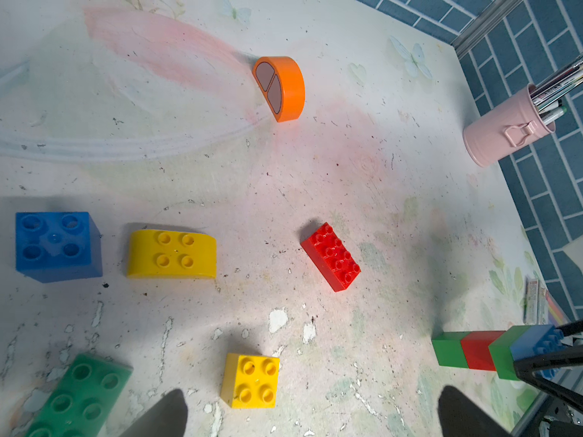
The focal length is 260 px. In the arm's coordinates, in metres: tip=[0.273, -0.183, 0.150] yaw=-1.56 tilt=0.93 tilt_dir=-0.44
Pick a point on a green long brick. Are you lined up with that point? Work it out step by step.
Green long brick: at (73, 405)
Spot straight below the gripper: (237, 368)
Error right in the picture ≈ -0.087 m
Error up in the picture ≈ -0.016 m
Picture right, in the arm's axes = (cos(yaw), sin(yaw)) = (cos(-1.56), sin(-1.56)) = (0.011, -1.000)
Picture up, in the arm's axes = (-sin(yaw), cos(yaw)) = (1.000, 0.011)
Move = error right · picture right + error up · picture up = -0.087 · (0.011, -1.000) + (-0.016) · (1.000, 0.011) = (-0.017, 0.087) m
New position = tip + move = (0.273, -0.183) + (-0.017, 0.087) = (0.256, -0.096) m
Length of the move = √((-0.017)² + 0.087²) = 0.089 m
Lined up (within 0.02 m)? 0.089 ≥ 0.02, so no
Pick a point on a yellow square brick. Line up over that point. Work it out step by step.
Yellow square brick: at (251, 381)
Spot straight below the gripper: (237, 368)
Error right in the picture ≈ 0.011 m
Error up in the picture ≈ -0.008 m
Picture right, in the arm's axes = (cos(yaw), sin(yaw)) = (cos(-1.56), sin(-1.56)) = (0.011, -1.000)
Picture up, in the arm's axes = (-sin(yaw), cos(yaw)) = (1.000, 0.011)
Move = error right · picture right + error up · picture up = 0.011 · (0.011, -1.000) + (-0.008) · (1.000, 0.011) = (-0.008, -0.011) m
New position = tip + move = (0.273, -0.183) + (-0.008, -0.011) = (0.265, -0.194) m
Length of the move = √((-0.008)² + (-0.011)²) = 0.014 m
Lined up to begin with (within 0.02 m)? 0.014 < 0.02, so yes
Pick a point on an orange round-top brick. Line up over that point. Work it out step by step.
Orange round-top brick: at (284, 87)
Spot straight below the gripper: (237, 368)
Error right in the picture ≈ 0.026 m
Error up in the picture ≈ 0.254 m
Picture right, in the arm's axes = (cos(yaw), sin(yaw)) = (cos(-1.56), sin(-1.56)) = (0.011, -1.000)
Picture up, in the arm's axes = (-sin(yaw), cos(yaw)) = (1.000, 0.011)
Move = error right · picture right + error up · picture up = 0.026 · (0.011, -1.000) + 0.254 · (1.000, 0.011) = (0.254, -0.023) m
New position = tip + move = (0.273, -0.183) + (0.254, -0.023) = (0.527, -0.206) m
Length of the move = √(0.254² + (-0.023)²) = 0.255 m
Lined up to begin with (within 0.02 m)? 0.255 ≥ 0.02, so no
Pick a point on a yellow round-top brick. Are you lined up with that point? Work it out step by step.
Yellow round-top brick: at (172, 254)
Spot straight below the gripper: (237, 368)
Error right in the picture ≈ -0.051 m
Error up in the picture ≈ 0.075 m
Picture right, in the arm's axes = (cos(yaw), sin(yaw)) = (cos(-1.56), sin(-1.56)) = (0.011, -1.000)
Picture up, in the arm's axes = (-sin(yaw), cos(yaw)) = (1.000, 0.011)
Move = error right · picture right + error up · picture up = -0.051 · (0.011, -1.000) + 0.075 · (1.000, 0.011) = (0.074, 0.052) m
New position = tip + move = (0.273, -0.183) + (0.074, 0.052) = (0.347, -0.131) m
Length of the move = √(0.074² + 0.052²) = 0.090 m
Lined up (within 0.02 m)? 0.090 ≥ 0.02, so no
